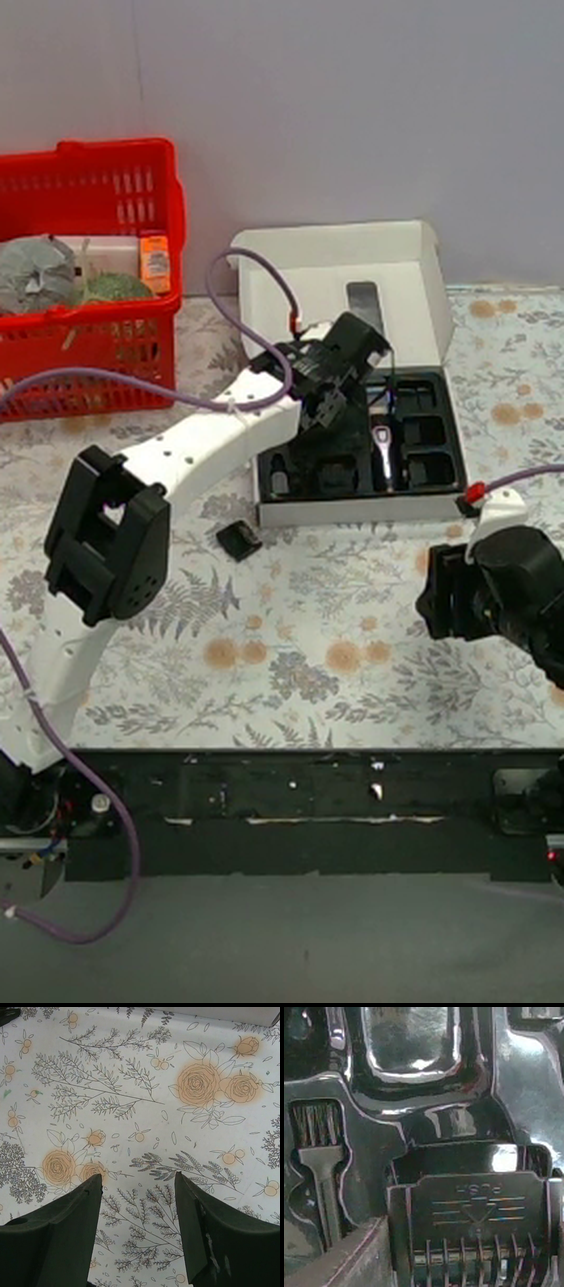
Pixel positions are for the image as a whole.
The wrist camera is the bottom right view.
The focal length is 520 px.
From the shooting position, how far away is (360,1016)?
176 mm

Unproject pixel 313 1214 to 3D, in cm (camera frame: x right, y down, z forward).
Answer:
(-3.4, 2.1, 16.3)

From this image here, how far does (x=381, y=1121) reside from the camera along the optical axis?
155mm

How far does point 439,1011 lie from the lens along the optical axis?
0.178 meters

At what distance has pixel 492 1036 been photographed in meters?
0.151

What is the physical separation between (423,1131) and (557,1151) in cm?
4.3

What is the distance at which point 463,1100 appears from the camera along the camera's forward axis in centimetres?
16.3

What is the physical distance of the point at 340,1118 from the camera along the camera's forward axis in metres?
0.154

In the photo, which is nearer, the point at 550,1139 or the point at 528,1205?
the point at 528,1205

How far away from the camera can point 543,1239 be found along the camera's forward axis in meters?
0.143

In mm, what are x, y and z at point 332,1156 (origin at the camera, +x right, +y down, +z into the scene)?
(-27, 3, 157)

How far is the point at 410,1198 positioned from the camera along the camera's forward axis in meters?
0.139

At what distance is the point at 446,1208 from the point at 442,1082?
58 millimetres

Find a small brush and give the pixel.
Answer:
(315, 1160)

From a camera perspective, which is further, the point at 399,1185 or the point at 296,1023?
the point at 296,1023

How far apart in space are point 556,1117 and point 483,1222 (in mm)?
43

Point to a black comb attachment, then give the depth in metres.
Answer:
(474, 1232), 0.141 metres

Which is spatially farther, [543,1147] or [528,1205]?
[543,1147]

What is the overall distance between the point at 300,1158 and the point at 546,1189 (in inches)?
2.86
